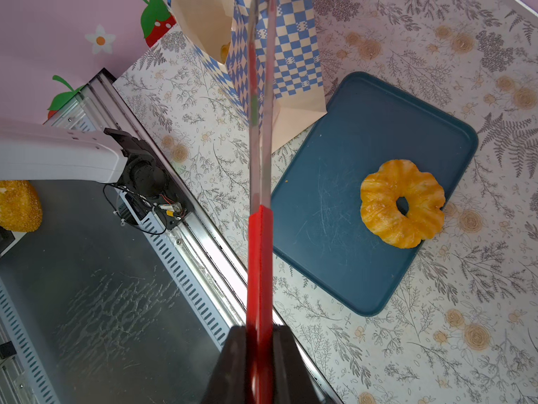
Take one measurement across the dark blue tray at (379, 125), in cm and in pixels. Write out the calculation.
True size: about 39.0 cm
Opposite edges: (311, 279), (417, 98)
Apparent size = sqrt((417 - 311)^2 + (279 - 98)^2) = 210 px
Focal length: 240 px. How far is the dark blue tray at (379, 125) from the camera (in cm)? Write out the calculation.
Depth = focal length * true size / apparent size = 240 * 39.0 / 210 = 44.6 cm
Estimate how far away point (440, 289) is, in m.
0.420
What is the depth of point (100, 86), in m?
0.596
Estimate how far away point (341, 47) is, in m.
0.512
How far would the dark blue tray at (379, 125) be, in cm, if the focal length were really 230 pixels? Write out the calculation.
Depth = focal length * true size / apparent size = 230 * 39.0 / 210 = 42.7 cm
